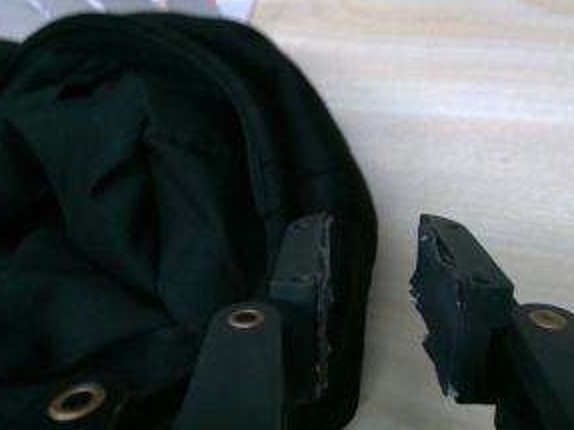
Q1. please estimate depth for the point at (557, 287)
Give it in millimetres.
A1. 148mm

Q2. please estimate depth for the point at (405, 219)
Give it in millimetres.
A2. 177mm

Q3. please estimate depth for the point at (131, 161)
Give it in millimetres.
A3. 151mm

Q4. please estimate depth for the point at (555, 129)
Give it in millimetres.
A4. 164mm

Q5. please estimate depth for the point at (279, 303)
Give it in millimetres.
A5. 75mm

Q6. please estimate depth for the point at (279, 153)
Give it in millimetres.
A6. 137mm

